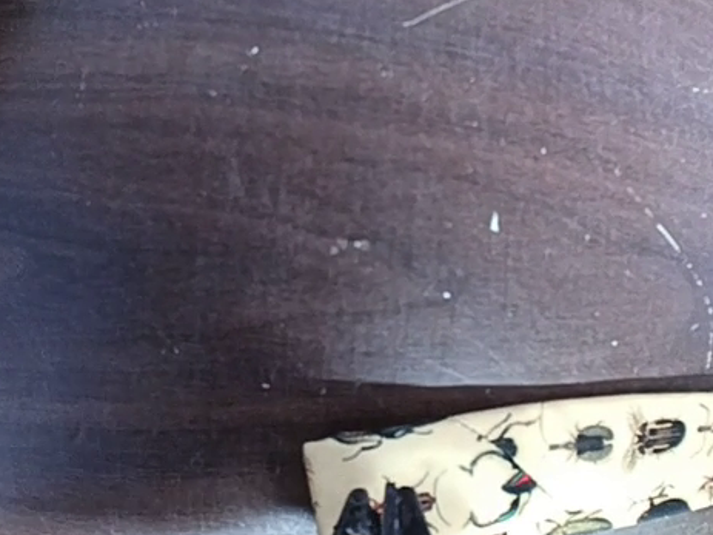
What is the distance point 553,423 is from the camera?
126mm

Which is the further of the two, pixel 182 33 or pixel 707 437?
pixel 707 437

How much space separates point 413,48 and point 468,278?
5.8 centimetres

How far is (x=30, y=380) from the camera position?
0.107m

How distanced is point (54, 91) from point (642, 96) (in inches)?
6.30

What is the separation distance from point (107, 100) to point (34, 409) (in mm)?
76

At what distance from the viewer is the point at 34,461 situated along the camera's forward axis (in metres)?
0.108

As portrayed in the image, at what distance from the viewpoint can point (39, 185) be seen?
10.5 cm

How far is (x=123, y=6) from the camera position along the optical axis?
0.346 ft

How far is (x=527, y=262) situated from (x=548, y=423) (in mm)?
43

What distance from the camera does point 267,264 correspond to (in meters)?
0.116

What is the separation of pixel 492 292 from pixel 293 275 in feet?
0.161

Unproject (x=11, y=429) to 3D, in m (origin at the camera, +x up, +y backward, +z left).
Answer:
(-0.041, -0.106, 0.086)

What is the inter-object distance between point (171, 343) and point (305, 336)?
0.031 m

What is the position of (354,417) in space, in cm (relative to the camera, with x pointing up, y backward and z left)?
(-3.6, -12.2, 0.1)

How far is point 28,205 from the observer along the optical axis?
10.4 centimetres

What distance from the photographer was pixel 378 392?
0.401ft

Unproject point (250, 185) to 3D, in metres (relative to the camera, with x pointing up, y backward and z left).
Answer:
(0.018, -0.114, 0.024)

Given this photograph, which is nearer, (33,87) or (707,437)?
(33,87)

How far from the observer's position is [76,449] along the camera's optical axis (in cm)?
11.0
